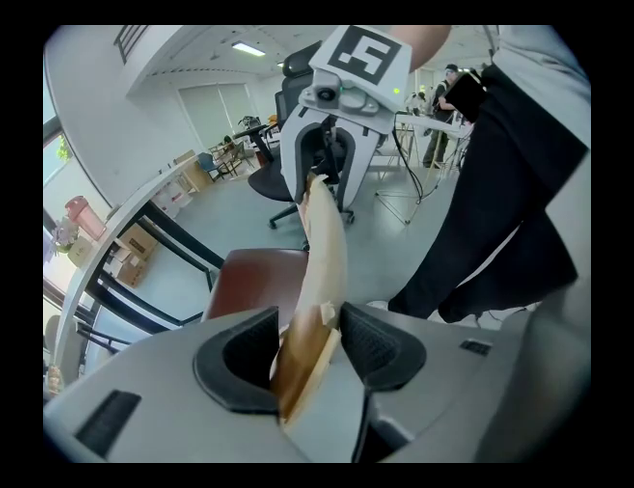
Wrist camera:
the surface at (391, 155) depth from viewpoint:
148.9 cm
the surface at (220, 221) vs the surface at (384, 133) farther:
the surface at (220, 221)
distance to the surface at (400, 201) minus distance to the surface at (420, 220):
15.7 cm
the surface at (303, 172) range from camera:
15.1 cm
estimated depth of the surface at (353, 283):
80.2 cm
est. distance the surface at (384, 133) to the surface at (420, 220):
113.3 cm
